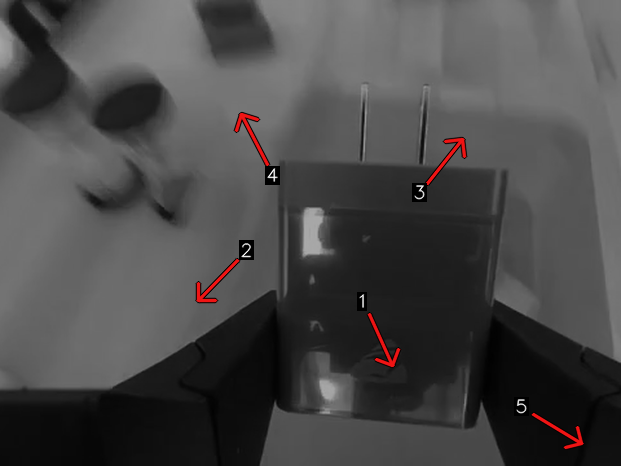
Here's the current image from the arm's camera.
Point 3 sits 287 millimeters from the camera.
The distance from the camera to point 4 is 372 millimeters.
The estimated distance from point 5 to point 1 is 35 millimeters.
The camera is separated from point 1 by 85 millimeters.
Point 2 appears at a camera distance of 282 millimeters.
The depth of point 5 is 58 millimeters.
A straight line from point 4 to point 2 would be 174 millimeters long.
